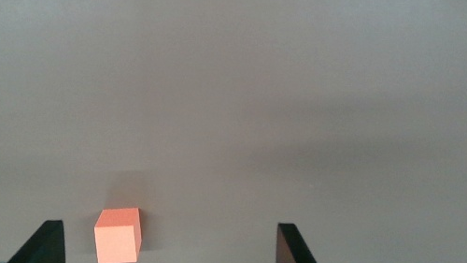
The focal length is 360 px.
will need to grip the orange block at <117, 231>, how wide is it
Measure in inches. 2.7
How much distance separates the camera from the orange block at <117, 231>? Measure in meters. 0.551
